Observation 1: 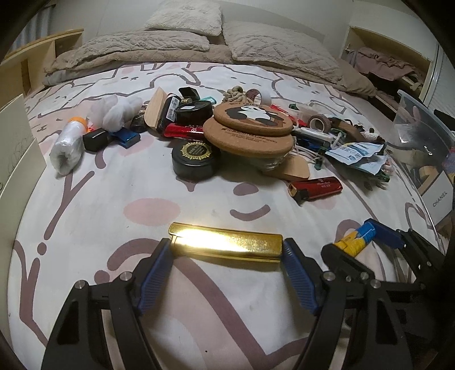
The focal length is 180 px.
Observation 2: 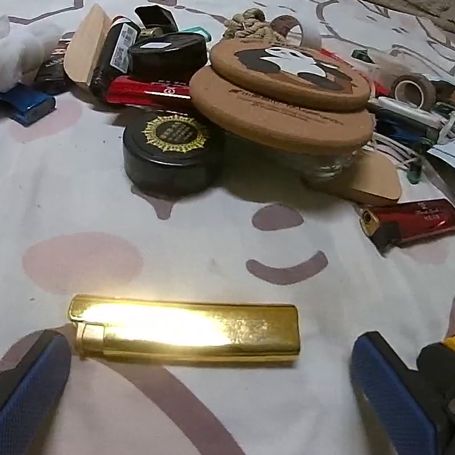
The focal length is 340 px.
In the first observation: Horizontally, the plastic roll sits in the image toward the right.
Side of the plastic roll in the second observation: right.
